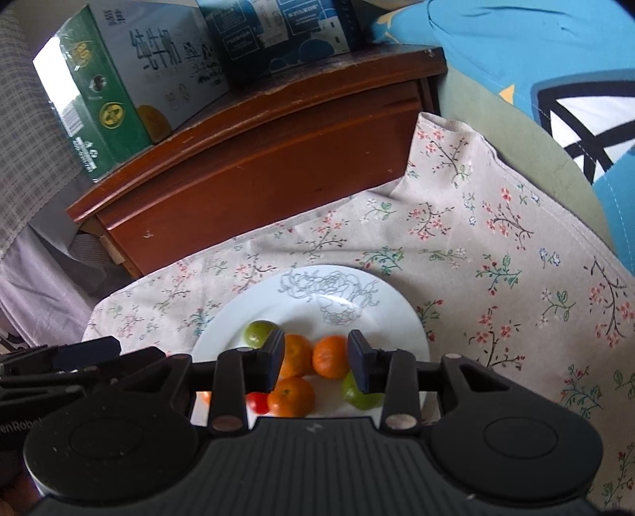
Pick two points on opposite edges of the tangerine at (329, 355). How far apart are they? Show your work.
Real size: about 3.1 cm
Edge pixels: (328, 335), (332, 379)
Size in the image = sqrt((332 - 328)^2 + (379 - 335)^2) = 44 px
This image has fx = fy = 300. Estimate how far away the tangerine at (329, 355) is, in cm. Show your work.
Distance from the camera = focal length * real size / size in the image = 300 * 3.1 / 44 = 21.1 cm
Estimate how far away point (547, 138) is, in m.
0.131
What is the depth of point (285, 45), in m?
0.380
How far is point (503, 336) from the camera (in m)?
0.183
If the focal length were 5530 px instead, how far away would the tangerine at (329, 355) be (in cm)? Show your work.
Distance from the camera = focal length * real size / size in the image = 5530 * 3.1 / 44 = 389.6 cm
